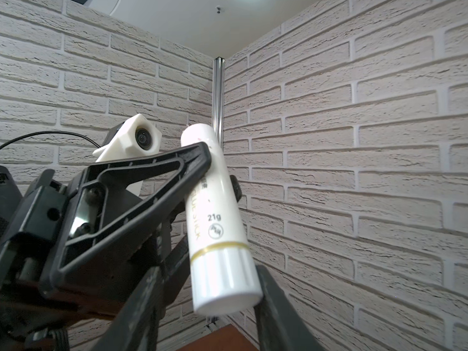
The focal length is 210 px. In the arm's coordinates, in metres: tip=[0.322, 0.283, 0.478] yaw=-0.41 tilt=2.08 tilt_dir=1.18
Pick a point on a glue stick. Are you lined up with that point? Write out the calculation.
Glue stick: at (217, 227)
Going straight down, the gripper lands at: (209, 279)
Error right in the picture ≈ 0.003 m
Error up in the picture ≈ -0.011 m, after correcting for the viewing angle (in raw pixels, the point is above the landing spot)
Picture right, in the arm's axes = (cos(yaw), sin(yaw)) = (cos(-0.41), sin(-0.41)) = (0.917, -0.399)
Picture up, in the arm's axes = (-sin(yaw), cos(yaw)) = (0.399, 0.917)
Move = error right × picture right + error up × picture up = 0.003 × (0.917, -0.399) + (-0.011) × (0.399, 0.917) = (-0.002, -0.011) m
Goal = tip + move = (0.322, 0.283) + (-0.002, -0.011) = (0.320, 0.272) m
Distance to move = √((-0.002)² + (-0.011)²) = 0.011 m
Lined up (within 0.02 m)? 0.011 < 0.02, so yes
